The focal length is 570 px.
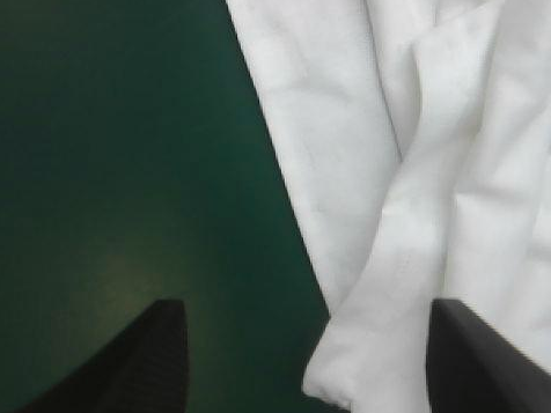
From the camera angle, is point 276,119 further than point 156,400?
Yes

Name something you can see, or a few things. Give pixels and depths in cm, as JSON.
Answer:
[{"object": "teal-green cover", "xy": [80, 112], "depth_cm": 25.4}]

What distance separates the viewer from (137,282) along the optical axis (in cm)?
25.7

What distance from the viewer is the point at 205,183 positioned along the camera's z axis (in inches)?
9.81

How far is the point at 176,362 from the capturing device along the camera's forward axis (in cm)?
11.1

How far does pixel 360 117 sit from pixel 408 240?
2.17 inches

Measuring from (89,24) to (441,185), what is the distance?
0.538 ft

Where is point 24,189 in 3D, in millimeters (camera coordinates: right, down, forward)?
(-110, -8, 259)

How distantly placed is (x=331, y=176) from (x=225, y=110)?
5.4 centimetres

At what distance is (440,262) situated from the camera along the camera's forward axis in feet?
0.778

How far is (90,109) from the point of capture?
253mm

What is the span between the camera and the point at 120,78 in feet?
0.821

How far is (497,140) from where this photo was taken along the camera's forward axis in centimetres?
20.9

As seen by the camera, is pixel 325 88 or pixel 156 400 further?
pixel 325 88

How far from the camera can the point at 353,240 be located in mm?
242

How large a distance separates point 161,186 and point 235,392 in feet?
0.315

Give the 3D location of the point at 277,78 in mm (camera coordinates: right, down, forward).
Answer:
(1, -54, 240)
